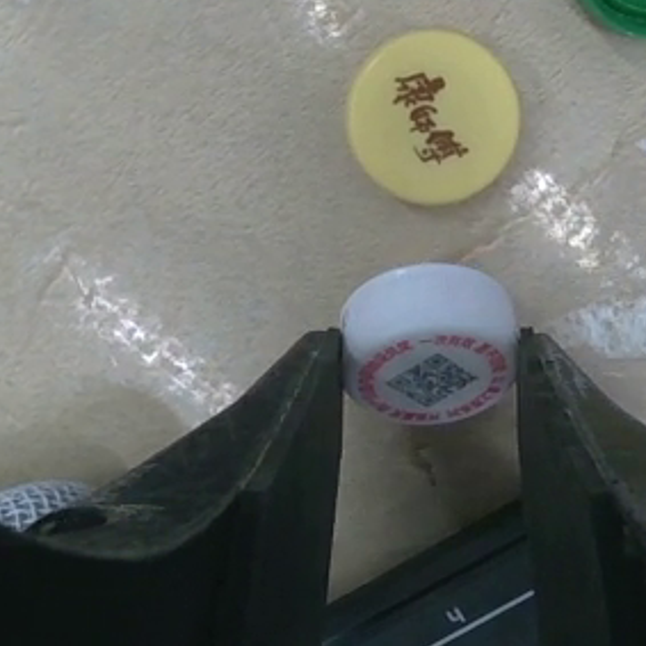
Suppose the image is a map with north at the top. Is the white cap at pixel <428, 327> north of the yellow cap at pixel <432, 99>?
no
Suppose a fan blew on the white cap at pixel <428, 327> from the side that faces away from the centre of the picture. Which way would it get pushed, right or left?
left
